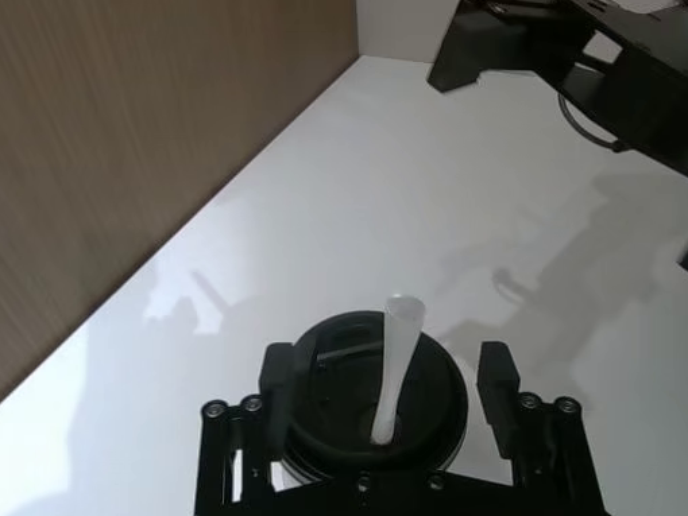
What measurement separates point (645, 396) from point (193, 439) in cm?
29.2

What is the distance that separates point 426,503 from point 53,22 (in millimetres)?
340

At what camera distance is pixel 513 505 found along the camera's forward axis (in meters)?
0.124

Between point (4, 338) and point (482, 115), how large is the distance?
0.535 m

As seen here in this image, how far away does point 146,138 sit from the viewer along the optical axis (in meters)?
0.423

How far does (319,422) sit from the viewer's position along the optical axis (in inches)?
8.48

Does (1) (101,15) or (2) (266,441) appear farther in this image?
(1) (101,15)

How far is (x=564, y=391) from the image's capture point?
1.132 feet

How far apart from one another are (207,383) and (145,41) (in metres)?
0.252

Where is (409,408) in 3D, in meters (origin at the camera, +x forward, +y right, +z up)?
(0.218, 0.027, -0.062)

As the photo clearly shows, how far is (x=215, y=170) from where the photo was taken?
52.3cm

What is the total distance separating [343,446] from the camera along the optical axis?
0.208m

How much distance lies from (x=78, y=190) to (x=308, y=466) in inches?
10.54

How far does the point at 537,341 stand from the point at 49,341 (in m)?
0.349

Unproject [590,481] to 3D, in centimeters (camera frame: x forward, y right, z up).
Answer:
(13.7, 6.5, -5.9)

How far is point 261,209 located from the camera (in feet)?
1.654

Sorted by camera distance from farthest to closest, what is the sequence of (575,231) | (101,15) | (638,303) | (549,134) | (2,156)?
(549,134), (575,231), (638,303), (101,15), (2,156)

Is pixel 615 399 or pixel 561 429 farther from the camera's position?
pixel 615 399

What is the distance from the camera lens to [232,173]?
55.3cm

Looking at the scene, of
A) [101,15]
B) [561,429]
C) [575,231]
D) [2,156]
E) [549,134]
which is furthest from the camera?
[549,134]

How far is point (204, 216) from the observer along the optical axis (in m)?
0.498

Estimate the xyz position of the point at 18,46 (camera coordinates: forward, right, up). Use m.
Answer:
(0.306, -0.185, 0.120)

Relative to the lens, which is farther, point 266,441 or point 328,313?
point 328,313
